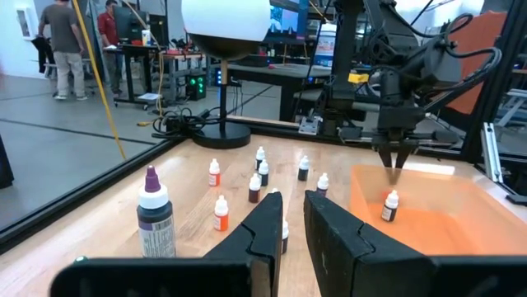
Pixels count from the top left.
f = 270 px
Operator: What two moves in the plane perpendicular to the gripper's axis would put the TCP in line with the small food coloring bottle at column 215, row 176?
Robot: Left 4.0 inches / down 5.8 inches.
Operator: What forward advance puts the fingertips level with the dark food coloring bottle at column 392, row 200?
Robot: 9.9 inches.
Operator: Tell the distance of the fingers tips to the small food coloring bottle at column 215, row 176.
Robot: 14.9 inches.
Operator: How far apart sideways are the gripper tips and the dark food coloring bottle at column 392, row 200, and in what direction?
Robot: Right 7.0 inches.
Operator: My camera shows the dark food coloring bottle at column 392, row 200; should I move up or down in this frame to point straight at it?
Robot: Down.
